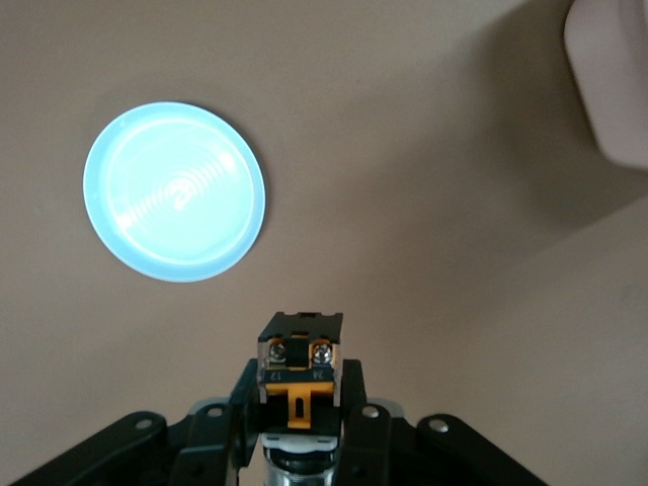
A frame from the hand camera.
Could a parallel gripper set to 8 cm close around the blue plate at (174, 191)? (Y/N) N
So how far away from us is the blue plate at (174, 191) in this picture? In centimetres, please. It's about 41.7 cm away.
